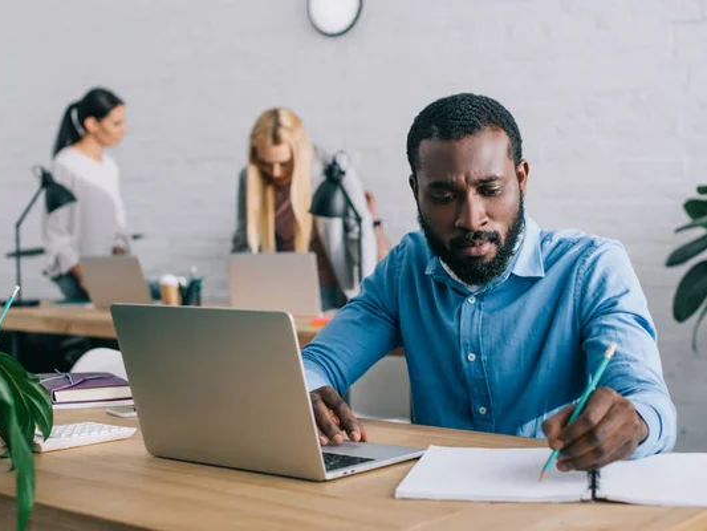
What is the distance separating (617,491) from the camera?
1035 millimetres

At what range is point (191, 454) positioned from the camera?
1275 mm

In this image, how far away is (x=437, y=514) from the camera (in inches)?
38.9

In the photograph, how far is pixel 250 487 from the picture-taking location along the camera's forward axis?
3.70 feet

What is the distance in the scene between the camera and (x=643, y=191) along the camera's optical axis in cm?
376

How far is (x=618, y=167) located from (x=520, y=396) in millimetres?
2425

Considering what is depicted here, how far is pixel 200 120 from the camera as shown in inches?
202

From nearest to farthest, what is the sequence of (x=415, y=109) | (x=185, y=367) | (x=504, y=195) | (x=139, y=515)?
(x=139, y=515), (x=185, y=367), (x=504, y=195), (x=415, y=109)

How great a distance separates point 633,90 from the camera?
3.78 metres

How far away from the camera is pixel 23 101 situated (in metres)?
5.81

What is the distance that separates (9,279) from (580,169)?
11.8 feet

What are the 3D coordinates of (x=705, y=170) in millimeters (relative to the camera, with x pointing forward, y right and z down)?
(3622, 1270, -343)

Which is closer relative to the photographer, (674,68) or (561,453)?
(561,453)

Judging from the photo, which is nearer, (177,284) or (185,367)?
(185,367)

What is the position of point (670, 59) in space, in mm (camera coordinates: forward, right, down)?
(3689, 1167, -760)

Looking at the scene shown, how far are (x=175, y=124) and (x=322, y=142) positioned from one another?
0.94 m

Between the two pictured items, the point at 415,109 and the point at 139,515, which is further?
the point at 415,109

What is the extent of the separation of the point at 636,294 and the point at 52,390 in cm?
100

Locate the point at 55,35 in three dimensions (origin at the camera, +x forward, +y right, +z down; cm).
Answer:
(566, -170, -131)

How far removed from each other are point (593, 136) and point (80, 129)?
8.36 feet

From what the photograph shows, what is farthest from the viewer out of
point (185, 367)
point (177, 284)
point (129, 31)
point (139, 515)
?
point (129, 31)

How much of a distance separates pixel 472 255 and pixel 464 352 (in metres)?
0.20

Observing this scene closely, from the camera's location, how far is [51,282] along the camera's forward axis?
5.77m
